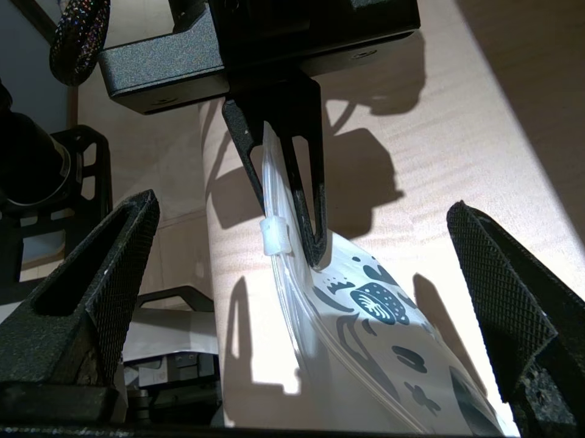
Operator: Please give distance of the bag near [374, 316] from the spot at [222, 198]. Measure in cm. Reply in plain English.
Robot: Best guess: 15.1 centimeters.
Operator: Please give distance of the spot at [263, 419] from the spot at [195, 253]. Measure in cm. Reply in plain English.
Robot: Best guess: 93.0 centimeters.
Operator: Please give distance of the spot at [400, 202] from the spot at [548, 202]. Measure in cm. Reply in plain English.
Robot: Best guess: 7.9 centimeters.
Operator: Please give distance of the spot at [373, 187] from the spot at [399, 272]. Measure in cm. Reply in plain English.
Robot: Best guess: 5.6 centimeters.
Operator: What depth would a depth sensor at the camera report for the bag near [374, 316]? Measure in cm. Reply in plain English.
Robot: About 14.7 centimeters.
Operator: I want to know how far the spot at [548, 202] is from the camera. Measure in cm. Reply in plain English.
Robot: Around 22.5 centimeters.
Operator: The spot at [195, 253] and the spot at [222, 198]: which one is nearer to the camera? Reply in plain English.
Robot: Pretty sure it's the spot at [222, 198].
